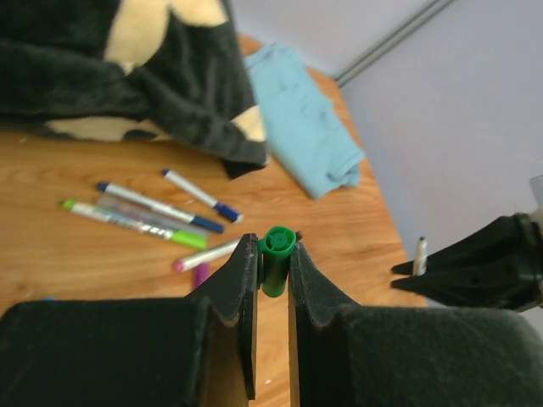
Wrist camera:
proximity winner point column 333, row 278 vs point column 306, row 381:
Point column 306, row 381.
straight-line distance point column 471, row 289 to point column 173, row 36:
33 centimetres.
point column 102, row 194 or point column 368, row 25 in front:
Point column 102, row 194.
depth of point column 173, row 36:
26 centimetres.
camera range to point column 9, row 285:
24 centimetres.
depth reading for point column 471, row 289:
30 centimetres.
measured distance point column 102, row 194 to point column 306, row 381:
31 centimetres.
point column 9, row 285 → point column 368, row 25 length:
80 centimetres.
